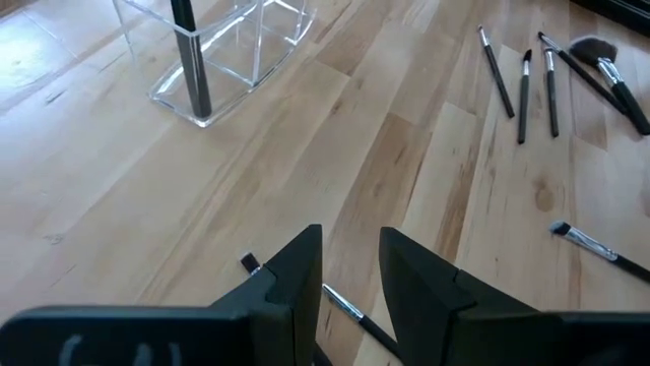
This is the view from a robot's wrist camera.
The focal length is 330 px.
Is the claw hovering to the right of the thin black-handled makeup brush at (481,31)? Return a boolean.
false
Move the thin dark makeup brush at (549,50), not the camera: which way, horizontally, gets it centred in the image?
left
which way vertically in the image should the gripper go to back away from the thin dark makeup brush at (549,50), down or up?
down
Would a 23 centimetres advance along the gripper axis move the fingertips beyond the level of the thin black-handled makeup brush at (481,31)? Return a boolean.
false
